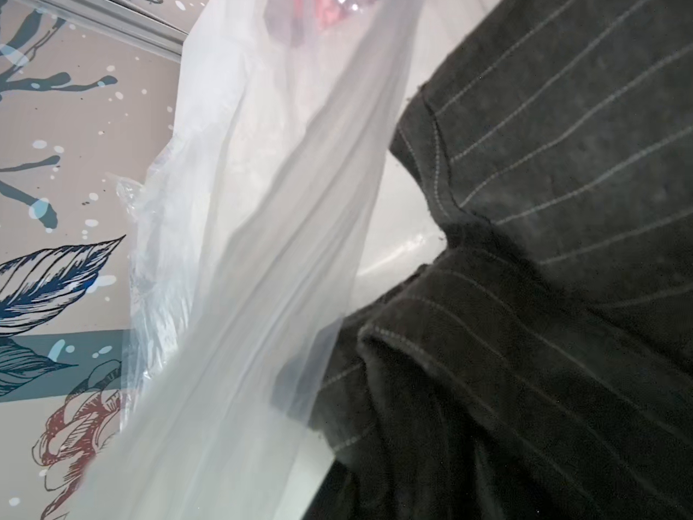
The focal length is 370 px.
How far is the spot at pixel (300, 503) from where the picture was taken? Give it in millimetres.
Looking through the camera, the spot at pixel (300, 503) is about 198 millimetres away.

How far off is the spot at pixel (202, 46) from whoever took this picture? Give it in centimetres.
The camera sees the spot at pixel (202, 46) at a depth of 51.6 centimetres.

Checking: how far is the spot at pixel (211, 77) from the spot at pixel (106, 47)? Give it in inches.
The vector from the spot at pixel (211, 77) to the spot at pixel (106, 47) has a length of 11.6 inches.

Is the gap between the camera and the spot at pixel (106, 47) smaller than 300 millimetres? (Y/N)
N.

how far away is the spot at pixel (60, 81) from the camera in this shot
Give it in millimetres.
Measured from the camera, the spot at pixel (60, 81) is 612 millimetres away.

